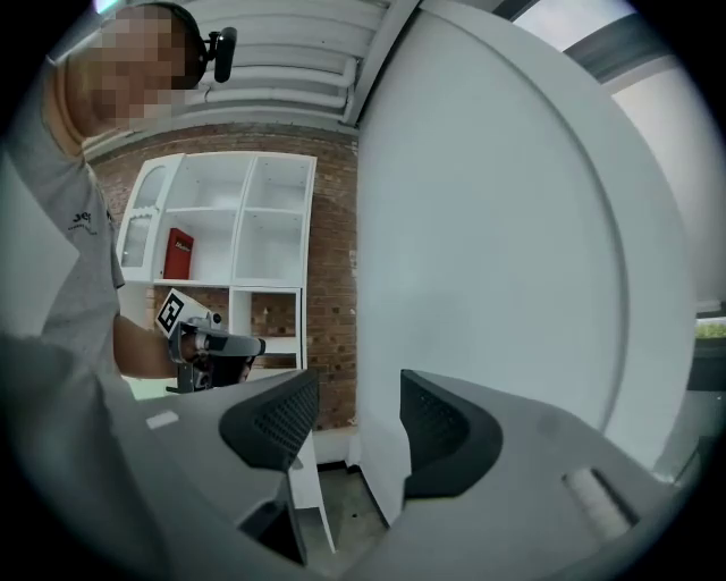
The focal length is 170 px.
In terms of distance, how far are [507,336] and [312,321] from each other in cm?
92.1

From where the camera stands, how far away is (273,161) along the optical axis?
2.271 feet

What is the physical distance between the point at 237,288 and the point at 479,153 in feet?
2.799

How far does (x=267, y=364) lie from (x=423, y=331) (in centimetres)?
88.7

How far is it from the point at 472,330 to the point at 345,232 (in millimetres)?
946

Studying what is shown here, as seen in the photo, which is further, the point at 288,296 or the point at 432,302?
the point at 288,296

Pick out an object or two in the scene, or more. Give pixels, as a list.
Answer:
- red book [177, 253]

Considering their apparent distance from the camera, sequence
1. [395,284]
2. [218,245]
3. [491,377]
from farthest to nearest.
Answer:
[218,245] → [395,284] → [491,377]

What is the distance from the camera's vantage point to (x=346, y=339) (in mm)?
1028

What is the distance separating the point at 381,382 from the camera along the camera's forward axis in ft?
2.265

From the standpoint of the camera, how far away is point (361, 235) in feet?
3.291

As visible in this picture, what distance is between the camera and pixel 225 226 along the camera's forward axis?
0.720m

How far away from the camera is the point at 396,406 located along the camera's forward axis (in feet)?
1.847

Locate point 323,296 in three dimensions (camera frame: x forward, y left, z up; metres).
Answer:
(1.004, 0.230, -0.055)

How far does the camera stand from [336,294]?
3.374ft

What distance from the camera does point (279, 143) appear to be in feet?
3.135

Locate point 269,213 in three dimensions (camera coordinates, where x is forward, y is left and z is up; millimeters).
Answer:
(670, 411, 325)

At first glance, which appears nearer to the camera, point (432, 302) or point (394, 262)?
point (432, 302)
